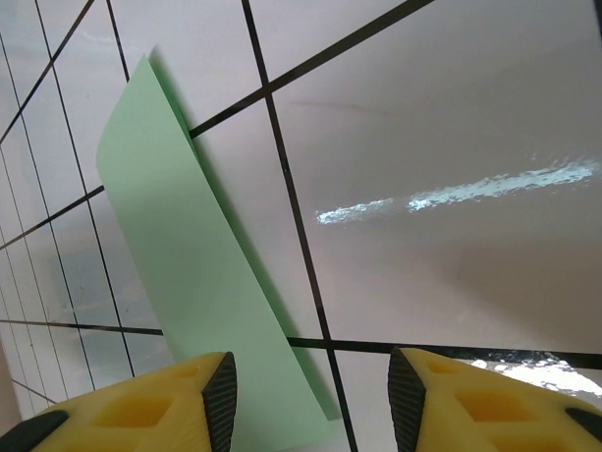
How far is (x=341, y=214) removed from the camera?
0.135m

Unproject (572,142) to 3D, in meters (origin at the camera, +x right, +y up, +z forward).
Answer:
(0.062, 0.019, 0.088)

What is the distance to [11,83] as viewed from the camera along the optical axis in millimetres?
348

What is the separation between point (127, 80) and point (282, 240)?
0.137 m

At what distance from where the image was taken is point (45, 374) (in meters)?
0.473

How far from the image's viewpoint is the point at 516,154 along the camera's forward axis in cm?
9.6

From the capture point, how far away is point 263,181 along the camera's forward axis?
0.157 m

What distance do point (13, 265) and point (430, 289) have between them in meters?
0.538

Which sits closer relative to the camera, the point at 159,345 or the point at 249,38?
the point at 249,38

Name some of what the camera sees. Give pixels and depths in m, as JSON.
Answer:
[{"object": "paper", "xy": [197, 283], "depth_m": 0.203}]

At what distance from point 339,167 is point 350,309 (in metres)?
0.051

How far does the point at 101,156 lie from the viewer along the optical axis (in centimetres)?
25.2

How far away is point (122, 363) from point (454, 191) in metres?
0.286

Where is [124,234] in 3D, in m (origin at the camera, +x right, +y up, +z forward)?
(-0.115, -0.005, 0.251)

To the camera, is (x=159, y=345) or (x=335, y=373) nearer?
(x=335, y=373)

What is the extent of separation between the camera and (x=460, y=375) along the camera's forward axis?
0.242 feet

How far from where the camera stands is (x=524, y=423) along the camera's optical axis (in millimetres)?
59

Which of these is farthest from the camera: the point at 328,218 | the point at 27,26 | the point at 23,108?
the point at 23,108
